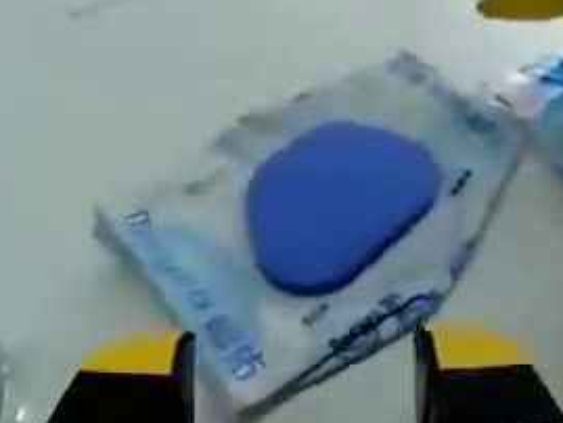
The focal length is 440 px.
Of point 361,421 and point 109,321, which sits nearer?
point 361,421

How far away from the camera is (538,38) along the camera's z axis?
1.028 ft

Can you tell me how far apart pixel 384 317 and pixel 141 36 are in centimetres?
26.2

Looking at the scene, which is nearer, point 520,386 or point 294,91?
point 520,386

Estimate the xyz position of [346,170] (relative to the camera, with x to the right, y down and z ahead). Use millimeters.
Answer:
(32, -20, 219)

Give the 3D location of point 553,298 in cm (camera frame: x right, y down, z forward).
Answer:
(13.3, 4.8, 18.8)

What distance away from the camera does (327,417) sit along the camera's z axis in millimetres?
165

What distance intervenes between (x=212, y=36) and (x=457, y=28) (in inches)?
7.67

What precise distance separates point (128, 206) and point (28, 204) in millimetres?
76

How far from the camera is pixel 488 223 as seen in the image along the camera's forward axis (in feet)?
0.699

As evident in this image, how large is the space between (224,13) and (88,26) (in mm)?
116

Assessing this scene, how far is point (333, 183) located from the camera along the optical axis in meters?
0.215

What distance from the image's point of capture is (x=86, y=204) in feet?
0.725

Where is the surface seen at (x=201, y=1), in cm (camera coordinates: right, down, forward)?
(-6.7, -17.2, 33.4)

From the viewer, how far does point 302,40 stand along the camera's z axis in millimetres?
300

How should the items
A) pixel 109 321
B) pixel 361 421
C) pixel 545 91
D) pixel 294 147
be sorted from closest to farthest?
pixel 361 421
pixel 109 321
pixel 294 147
pixel 545 91

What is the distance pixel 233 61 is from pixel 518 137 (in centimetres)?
18.9

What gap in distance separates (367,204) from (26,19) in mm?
345

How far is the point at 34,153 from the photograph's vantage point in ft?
0.790

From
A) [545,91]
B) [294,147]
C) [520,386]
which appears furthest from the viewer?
[545,91]

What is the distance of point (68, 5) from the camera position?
1.120ft

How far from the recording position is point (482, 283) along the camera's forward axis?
0.639 ft

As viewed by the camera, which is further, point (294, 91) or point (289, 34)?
point (289, 34)
